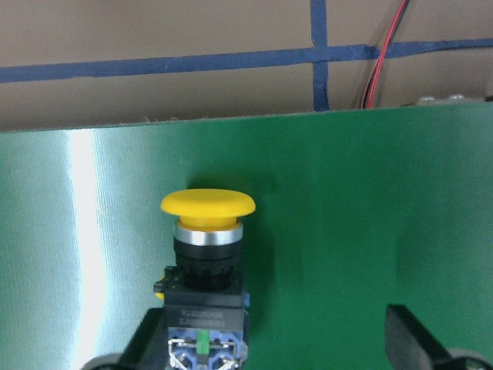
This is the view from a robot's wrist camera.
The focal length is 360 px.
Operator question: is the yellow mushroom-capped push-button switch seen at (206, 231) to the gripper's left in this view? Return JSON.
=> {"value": true}
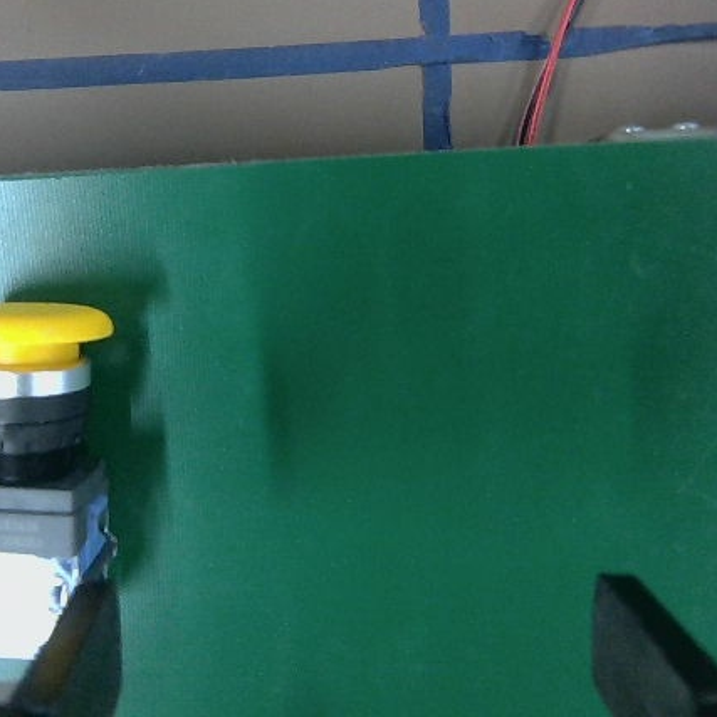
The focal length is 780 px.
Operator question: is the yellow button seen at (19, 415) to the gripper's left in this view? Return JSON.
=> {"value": true}
